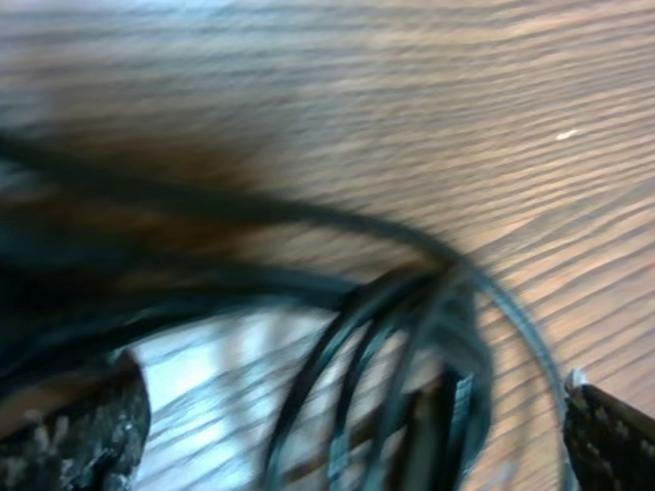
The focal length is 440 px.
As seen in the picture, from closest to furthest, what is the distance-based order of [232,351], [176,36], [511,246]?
[176,36] < [232,351] < [511,246]

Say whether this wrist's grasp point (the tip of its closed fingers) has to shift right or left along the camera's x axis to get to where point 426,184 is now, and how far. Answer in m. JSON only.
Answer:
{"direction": "right", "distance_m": 0.018}

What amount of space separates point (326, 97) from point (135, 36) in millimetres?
37

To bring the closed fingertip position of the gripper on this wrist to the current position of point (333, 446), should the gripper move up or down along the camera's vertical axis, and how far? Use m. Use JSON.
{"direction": "down", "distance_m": 0.022}

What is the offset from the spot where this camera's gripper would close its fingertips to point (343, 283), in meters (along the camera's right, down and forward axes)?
(-0.002, -0.025, 0.014)

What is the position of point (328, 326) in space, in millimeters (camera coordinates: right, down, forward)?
(0, 20, 111)

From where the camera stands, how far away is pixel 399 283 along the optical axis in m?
0.113

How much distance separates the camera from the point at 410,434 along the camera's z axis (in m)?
0.126

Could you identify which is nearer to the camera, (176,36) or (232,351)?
(176,36)

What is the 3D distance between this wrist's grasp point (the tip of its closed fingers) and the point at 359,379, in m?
0.024

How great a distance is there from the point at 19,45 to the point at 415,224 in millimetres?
85

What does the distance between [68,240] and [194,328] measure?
30 millimetres

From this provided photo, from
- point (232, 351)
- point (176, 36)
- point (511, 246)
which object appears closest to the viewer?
point (176, 36)

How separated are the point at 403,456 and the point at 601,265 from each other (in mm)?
89

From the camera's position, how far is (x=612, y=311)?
0.150 meters

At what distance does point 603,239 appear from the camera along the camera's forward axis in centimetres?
13.7

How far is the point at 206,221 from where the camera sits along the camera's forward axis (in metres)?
0.094

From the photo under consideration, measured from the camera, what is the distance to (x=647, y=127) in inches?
5.14

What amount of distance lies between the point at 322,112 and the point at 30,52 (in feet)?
0.170

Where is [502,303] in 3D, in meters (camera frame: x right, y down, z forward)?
(0.053, 0.017, 0.130)

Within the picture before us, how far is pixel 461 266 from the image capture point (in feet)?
0.395

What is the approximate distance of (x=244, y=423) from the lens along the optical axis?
111 millimetres

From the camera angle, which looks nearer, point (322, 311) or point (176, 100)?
point (176, 100)

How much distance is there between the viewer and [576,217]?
130 millimetres

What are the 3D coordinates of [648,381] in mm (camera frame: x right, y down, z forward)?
(132, 56, 171)

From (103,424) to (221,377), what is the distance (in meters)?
0.028
